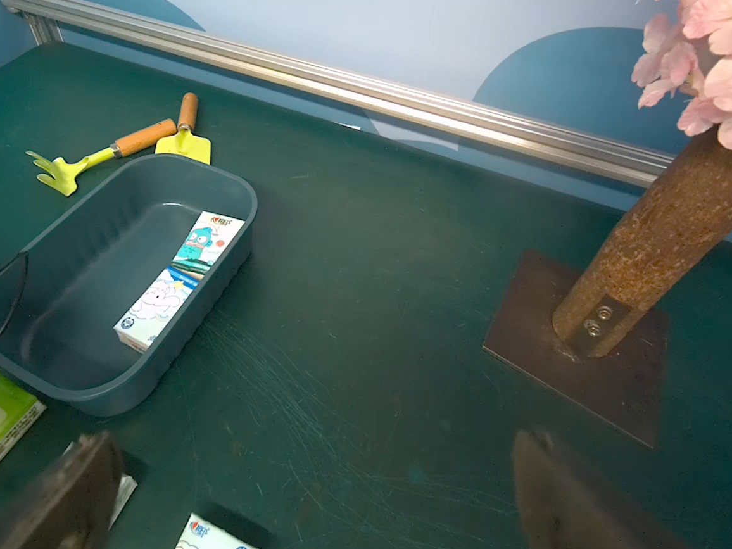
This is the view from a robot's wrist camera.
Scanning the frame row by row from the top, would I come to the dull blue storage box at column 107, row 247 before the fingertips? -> Yes.
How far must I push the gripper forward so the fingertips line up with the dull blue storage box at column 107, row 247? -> Approximately 330 mm.
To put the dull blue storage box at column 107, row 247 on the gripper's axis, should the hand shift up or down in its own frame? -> Down.
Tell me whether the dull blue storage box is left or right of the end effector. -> Left.
